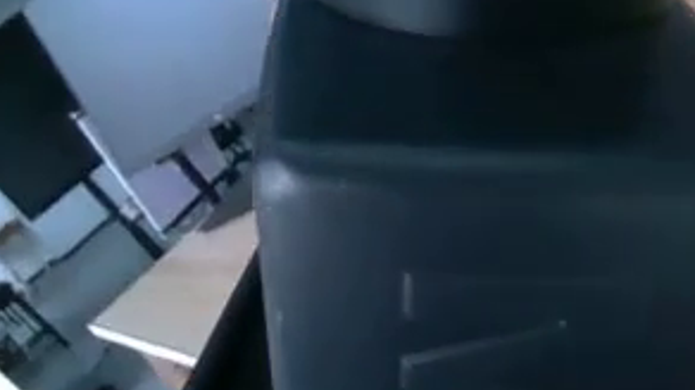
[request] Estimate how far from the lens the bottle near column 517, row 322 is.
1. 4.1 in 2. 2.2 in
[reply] 2. 2.2 in
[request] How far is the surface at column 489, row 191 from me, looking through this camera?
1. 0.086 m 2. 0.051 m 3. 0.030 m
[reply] 2. 0.051 m
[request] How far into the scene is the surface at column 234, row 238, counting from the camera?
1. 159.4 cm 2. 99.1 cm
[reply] 2. 99.1 cm
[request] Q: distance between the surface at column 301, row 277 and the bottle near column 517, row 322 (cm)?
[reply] 1.6 cm
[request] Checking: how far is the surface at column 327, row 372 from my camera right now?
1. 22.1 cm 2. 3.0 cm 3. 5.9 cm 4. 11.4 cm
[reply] 3. 5.9 cm
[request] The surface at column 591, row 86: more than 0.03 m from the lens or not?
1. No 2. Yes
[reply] 2. Yes
